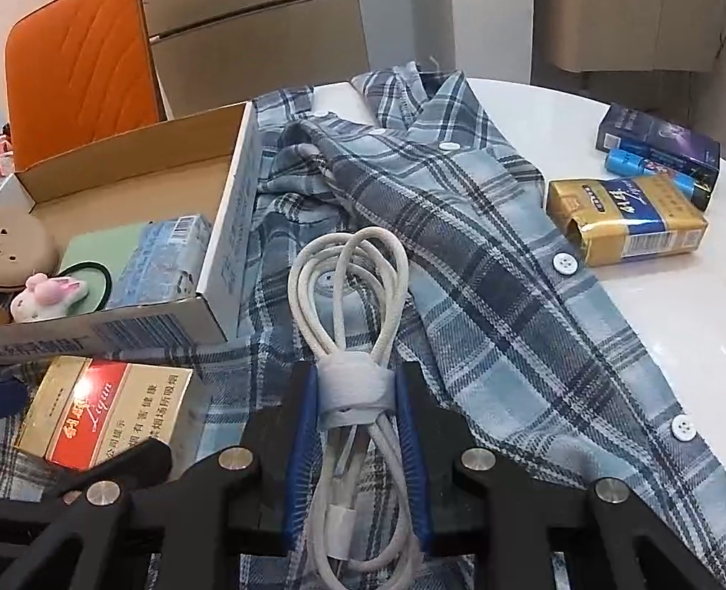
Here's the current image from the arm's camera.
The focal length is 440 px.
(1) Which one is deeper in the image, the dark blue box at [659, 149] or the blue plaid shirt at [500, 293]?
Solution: dark blue box
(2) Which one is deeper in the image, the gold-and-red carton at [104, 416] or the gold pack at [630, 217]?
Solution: gold pack
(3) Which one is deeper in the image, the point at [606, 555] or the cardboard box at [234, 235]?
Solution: cardboard box at [234, 235]
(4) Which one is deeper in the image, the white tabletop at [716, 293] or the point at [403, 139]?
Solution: point at [403, 139]
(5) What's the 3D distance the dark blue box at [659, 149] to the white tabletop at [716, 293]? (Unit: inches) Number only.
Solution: 4.6
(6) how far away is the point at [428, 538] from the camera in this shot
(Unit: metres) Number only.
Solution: 0.070
